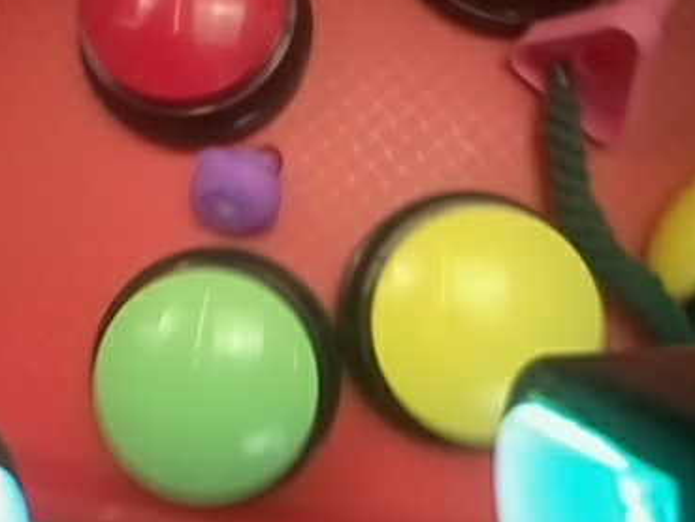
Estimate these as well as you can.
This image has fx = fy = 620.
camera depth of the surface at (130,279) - 21cm
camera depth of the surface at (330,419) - 21cm
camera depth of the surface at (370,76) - 23cm
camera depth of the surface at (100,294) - 22cm
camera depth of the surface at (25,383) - 21cm
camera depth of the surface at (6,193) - 22cm
